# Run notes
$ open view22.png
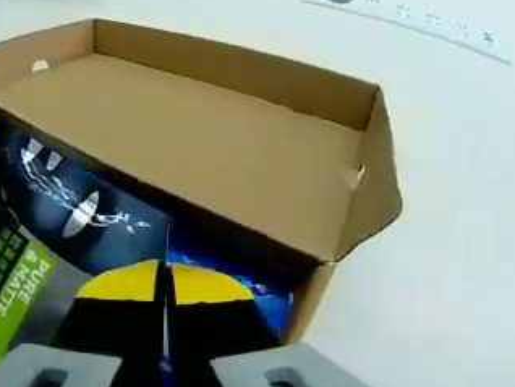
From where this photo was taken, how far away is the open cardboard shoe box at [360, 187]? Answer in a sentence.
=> The camera sees the open cardboard shoe box at [360, 187] at a depth of 19.2 cm.
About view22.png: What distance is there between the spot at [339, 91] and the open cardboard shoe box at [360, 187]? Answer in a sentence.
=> The direct distance between the spot at [339, 91] and the open cardboard shoe box at [360, 187] works out to 10.1 cm.
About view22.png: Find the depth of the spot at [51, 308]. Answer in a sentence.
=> The camera sees the spot at [51, 308] at a depth of 12.4 cm.
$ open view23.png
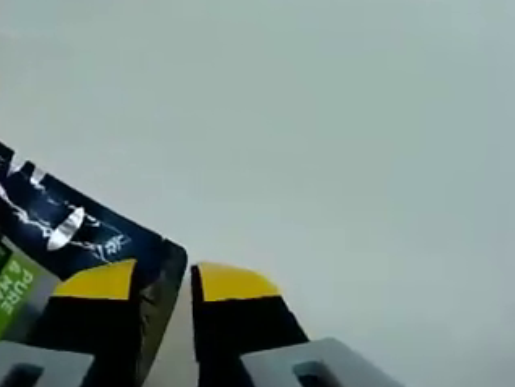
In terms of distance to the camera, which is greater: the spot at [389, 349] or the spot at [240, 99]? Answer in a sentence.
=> Between the spot at [389, 349] and the spot at [240, 99], the one lying at greater depth is the spot at [240, 99].
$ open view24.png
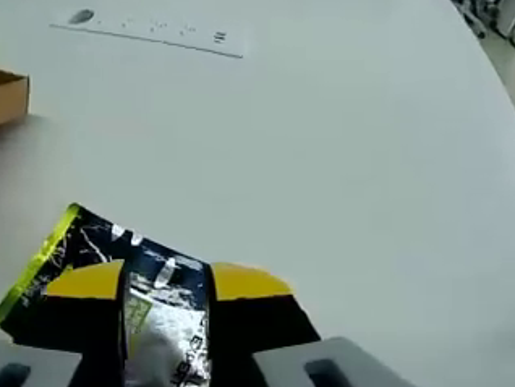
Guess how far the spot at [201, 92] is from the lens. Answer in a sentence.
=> The estimated depth of the spot at [201, 92] from the camera is 34.3 cm.
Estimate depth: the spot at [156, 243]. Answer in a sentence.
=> From the lens, the spot at [156, 243] is about 24.5 cm away.
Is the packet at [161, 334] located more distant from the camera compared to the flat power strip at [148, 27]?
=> Nope
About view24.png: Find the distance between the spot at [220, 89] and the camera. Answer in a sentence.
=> The estimated depth of the spot at [220, 89] from the camera is 35.0 cm.
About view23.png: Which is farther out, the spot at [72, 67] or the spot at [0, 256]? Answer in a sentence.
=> Comparing the spot at [0, 256] and the spot at [72, 67], the more distant object is the spot at [72, 67].
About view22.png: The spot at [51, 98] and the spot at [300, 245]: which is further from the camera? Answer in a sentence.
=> Between the spot at [300, 245] and the spot at [51, 98], the one that lies farther from the camera is the spot at [51, 98].
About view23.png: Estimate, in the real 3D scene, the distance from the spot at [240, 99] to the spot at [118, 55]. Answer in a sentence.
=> The estimated distance from the spot at [118, 55] to the spot at [240, 99] is 8.4 cm.
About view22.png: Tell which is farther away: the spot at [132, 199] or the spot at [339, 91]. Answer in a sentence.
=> Out of the spot at [132, 199] and the spot at [339, 91], the one further from the camera is the spot at [339, 91].
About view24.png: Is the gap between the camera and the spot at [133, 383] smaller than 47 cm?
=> Yep
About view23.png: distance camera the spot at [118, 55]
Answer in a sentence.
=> The distance from the camera to the spot at [118, 55] is 18.8 cm.
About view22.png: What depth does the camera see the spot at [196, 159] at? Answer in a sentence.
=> The estimated depth of the spot at [196, 159] from the camera is 19.7 cm.
